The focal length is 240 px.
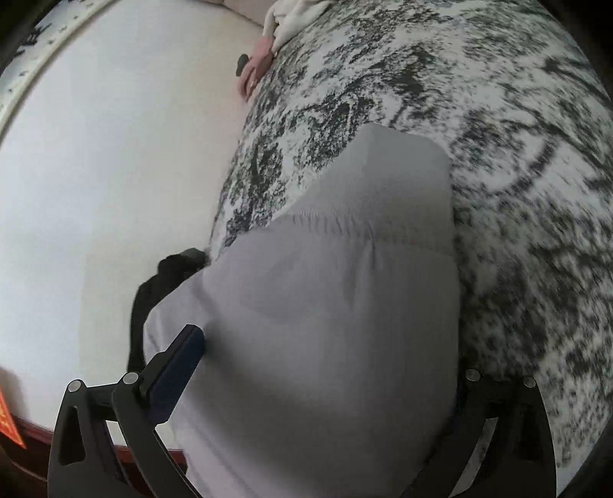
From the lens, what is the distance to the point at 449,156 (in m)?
0.102

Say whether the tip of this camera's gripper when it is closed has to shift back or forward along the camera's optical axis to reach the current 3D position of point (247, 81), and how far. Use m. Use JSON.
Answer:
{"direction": "forward", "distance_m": 0.369}

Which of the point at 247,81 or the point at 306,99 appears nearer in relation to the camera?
the point at 306,99

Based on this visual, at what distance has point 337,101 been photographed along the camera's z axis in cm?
20.3

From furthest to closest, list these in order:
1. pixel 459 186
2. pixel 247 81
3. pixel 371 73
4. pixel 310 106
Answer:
pixel 247 81, pixel 310 106, pixel 371 73, pixel 459 186

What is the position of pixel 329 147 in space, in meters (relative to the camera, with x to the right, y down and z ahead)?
(0.024, -0.103, 0.199)

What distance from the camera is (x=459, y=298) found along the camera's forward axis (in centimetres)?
8.8

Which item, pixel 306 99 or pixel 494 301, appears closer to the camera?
pixel 494 301

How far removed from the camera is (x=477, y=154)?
87 mm

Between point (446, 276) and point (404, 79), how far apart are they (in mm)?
155

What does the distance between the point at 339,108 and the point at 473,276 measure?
199 mm

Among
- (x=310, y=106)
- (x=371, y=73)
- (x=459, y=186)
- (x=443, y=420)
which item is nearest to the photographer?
(x=443, y=420)

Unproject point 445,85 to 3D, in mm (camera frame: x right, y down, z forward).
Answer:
(94, -115, 102)

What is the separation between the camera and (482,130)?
8.4 cm

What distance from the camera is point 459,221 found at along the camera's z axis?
0.313 ft

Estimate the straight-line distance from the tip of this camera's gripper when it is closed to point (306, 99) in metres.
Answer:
0.289

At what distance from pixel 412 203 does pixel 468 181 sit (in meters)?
0.034

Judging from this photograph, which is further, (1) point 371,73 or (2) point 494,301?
(1) point 371,73

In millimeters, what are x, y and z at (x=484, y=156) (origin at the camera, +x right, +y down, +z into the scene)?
(91, -52, 84)

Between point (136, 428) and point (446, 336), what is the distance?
0.388 feet

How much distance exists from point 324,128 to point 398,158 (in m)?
0.124

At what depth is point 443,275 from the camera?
9.4 cm

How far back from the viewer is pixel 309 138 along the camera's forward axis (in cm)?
23.4

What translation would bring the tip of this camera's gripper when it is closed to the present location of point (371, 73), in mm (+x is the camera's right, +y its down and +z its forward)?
(64, -214, 37)

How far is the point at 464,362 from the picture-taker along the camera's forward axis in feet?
0.256

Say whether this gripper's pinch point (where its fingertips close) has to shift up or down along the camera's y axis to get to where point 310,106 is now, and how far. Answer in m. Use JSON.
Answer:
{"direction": "up", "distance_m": 0.230}

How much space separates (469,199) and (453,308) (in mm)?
53
